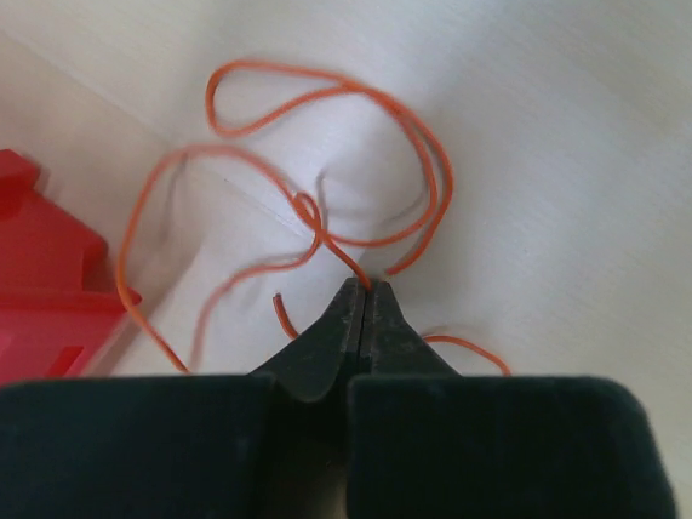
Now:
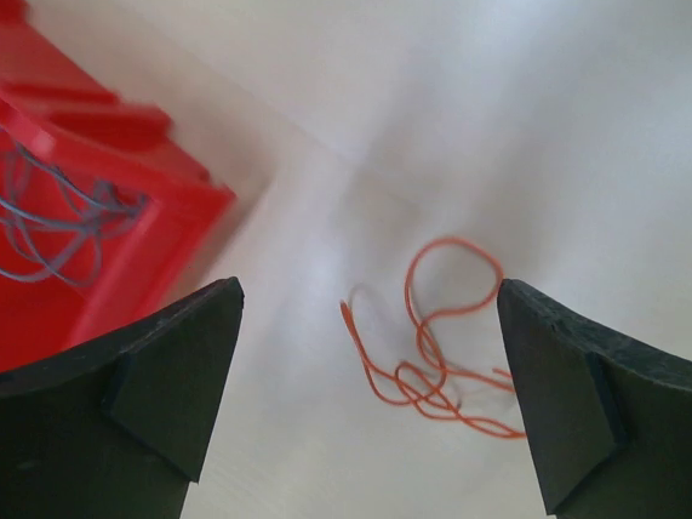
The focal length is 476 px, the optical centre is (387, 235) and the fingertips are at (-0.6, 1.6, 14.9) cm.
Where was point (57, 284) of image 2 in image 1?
out of view
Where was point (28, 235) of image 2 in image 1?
out of view
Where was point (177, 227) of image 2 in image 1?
[52, 357]
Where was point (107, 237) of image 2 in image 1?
out of view
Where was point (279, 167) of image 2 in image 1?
[204, 238]
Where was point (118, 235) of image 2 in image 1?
out of view
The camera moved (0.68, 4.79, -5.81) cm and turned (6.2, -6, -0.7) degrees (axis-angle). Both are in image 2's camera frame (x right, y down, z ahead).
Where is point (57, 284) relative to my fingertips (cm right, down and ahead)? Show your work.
Same point in image 1: out of view, so can't triangulate
Depth by eye ≈ 23.6 cm
Right of the camera ≈ -16.6 cm
Down from the camera ≈ 2.4 cm
Offset = (right, down, depth) − fingertips = (-16.6, 2.4, 23.6) − (-0.6, 1.6, 14.9) = (-16.0, 0.8, 8.7) cm
If I closed now, would that point be between the fingertips? no
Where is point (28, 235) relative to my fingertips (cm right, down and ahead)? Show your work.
Same point in image 1: out of view, so can't triangulate
Depth by eye ≈ 23.3 cm
Right of the camera ≈ -17.8 cm
Down from the camera ≈ 0.0 cm
Offset = (right, down, depth) − fingertips = (-17.8, 0.0, 23.3) − (-0.6, 1.6, 14.9) = (-17.2, -1.6, 8.4) cm
If I closed now, would that point be between the fingertips? no
